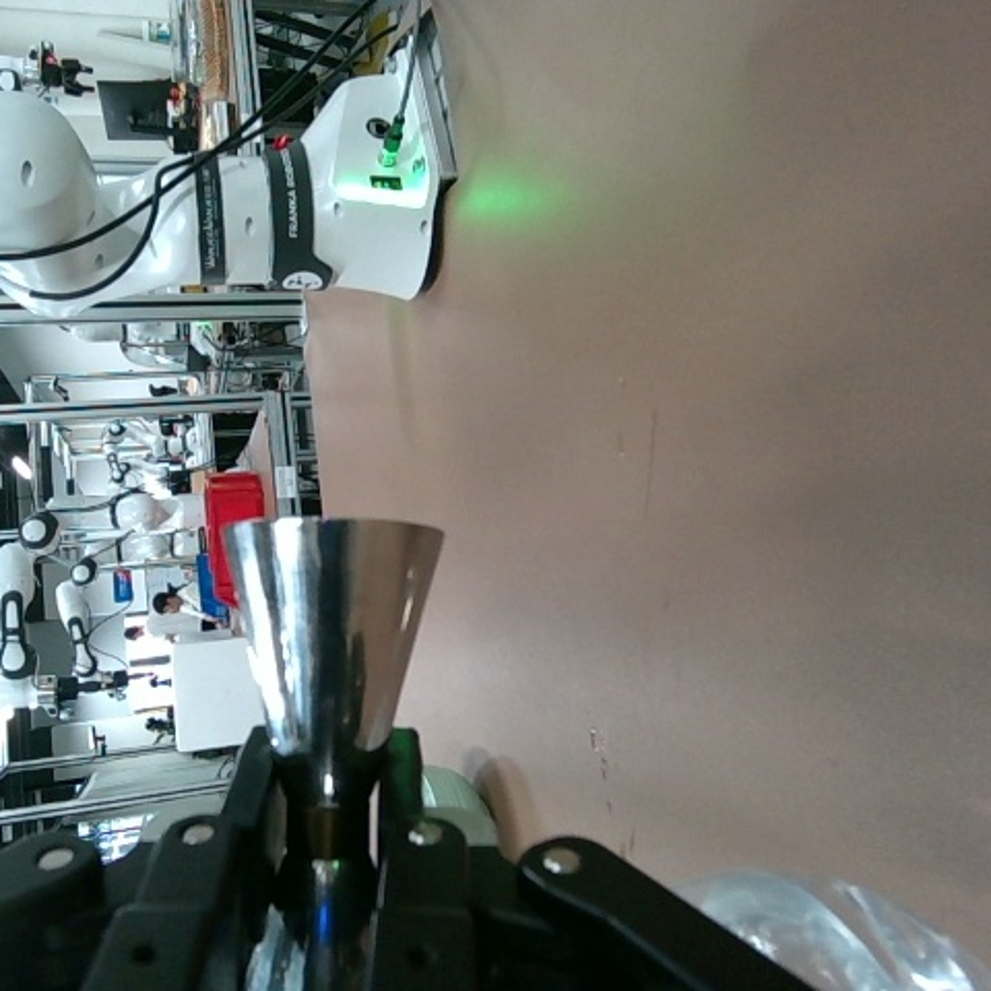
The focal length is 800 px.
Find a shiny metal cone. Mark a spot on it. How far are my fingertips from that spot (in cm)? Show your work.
Where the fingertips would meet: at (332, 807), depth ≈ 16.4 cm
Shiny metal cone: at (331, 589), depth ≈ 12.9 cm
Forward = object depth − fingertip depth = 12.9 − 16.4 = -3.5 cm
Right of the fingertips ≈ 0.2 cm
Down from the fingertips ≈ -4.9 cm
Straight-line distance = √(forward² + right² + down²) = √((-3.5)² + 0.2² + (-4.9)²) = 6.0 cm
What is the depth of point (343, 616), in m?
0.130
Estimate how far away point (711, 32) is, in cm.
35.2
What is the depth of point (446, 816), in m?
0.669
